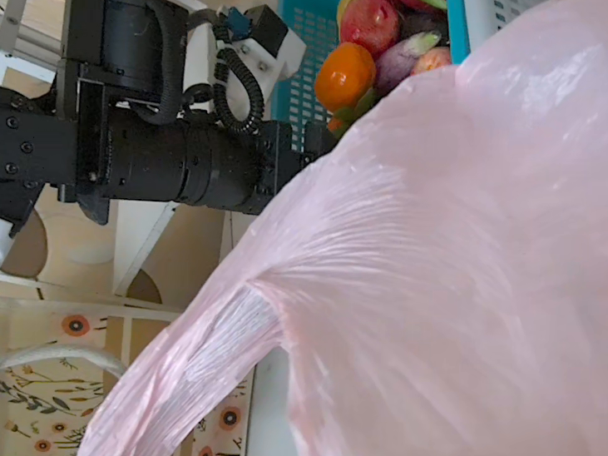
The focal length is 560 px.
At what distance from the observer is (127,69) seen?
0.364 metres

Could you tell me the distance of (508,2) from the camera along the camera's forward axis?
1.178 feet

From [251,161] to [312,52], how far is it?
0.879 ft

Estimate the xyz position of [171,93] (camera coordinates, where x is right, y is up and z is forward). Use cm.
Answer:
(-7.7, 7.6, 37.2)

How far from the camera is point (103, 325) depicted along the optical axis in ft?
2.242

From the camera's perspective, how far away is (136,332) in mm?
695

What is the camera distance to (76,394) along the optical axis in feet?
2.074

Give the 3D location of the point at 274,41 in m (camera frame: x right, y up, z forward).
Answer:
(-0.017, 0.130, 0.441)

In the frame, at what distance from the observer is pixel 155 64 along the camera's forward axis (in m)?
0.369

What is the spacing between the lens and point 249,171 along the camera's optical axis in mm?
413

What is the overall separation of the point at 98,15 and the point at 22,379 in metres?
0.391

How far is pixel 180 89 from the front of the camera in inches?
14.92

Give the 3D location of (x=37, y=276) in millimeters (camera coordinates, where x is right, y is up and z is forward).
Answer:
(-361, -68, 857)

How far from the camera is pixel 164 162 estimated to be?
1.253ft
